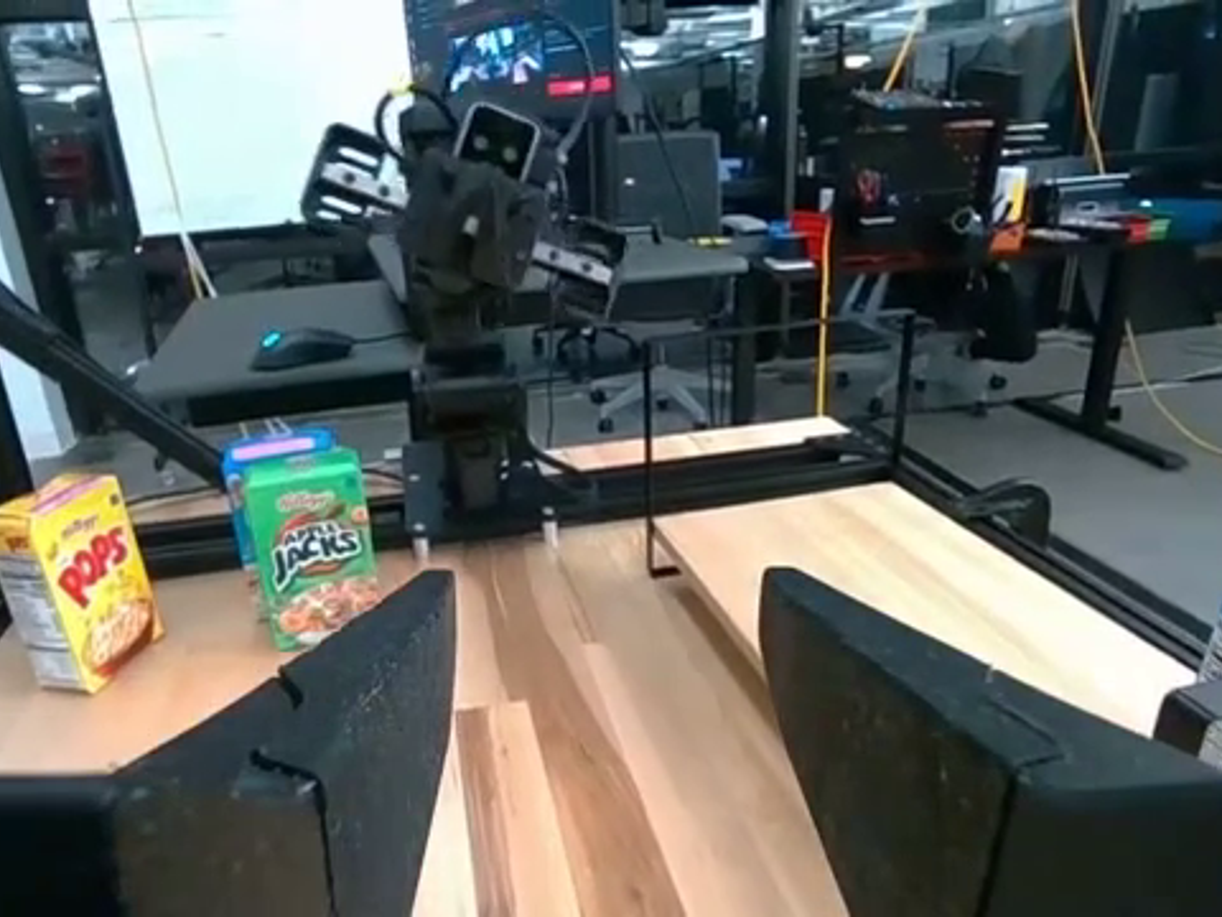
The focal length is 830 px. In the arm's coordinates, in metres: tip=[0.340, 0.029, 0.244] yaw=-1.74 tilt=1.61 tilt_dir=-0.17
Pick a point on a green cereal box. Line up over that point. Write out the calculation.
Green cereal box: at (306, 487)
Where the gripper would land: below the picture
Gap right in the picture ≈ -0.167 m
Gap up in the picture ≈ 0.385 m
Picture right, in the arm's axes = (cos(yaw), sin(yaw)) = (cos(-1.74), sin(-1.74)) = (-0.168, -0.986)
Picture up, in the arm's axes = (-sin(yaw), cos(yaw)) = (0.986, -0.168)
Move = gap right × picture right + gap up × picture up = -0.167 × (-0.168, -0.986) + 0.385 × (0.986, -0.168) = (0.408, 0.100) m
New position = tip + move = (0.340, 0.029) + (0.408, 0.100) = (0.748, 0.129) m
Length of the move = √(0.408² + 0.100²) = 0.420 m
Lined up to begin with (within 0.02 m)? 0.420 ≥ 0.02, so no
